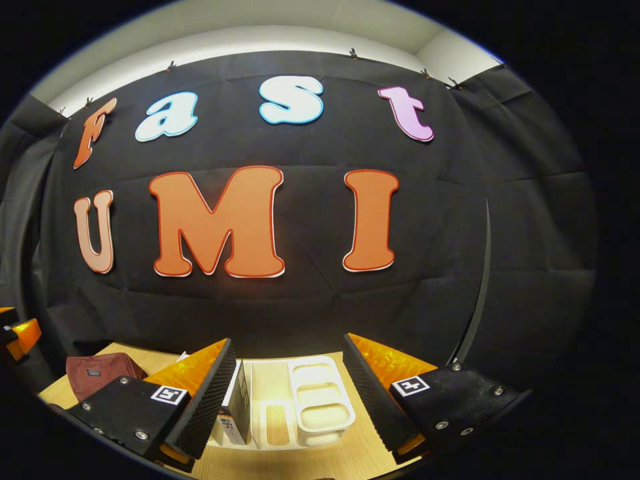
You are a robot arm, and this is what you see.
> Depth reading at the white rack at (x=318, y=400) in centimetres?
It's about 31.1 cm away.
> Depth reading at the point at (x=238, y=233) in centimetres?
It's about 50.1 cm away.
> Depth reading at the point at (x=446, y=209) in centimetres?
It's about 64.4 cm away.
> Depth reading at the point at (x=296, y=155) in centimetres?
It's about 52.4 cm away.
> Depth reading at the point at (x=181, y=340) in centimetres?
It's about 53.1 cm away.
> Depth reading at the point at (x=323, y=193) in centimetres?
It's about 54.5 cm away.
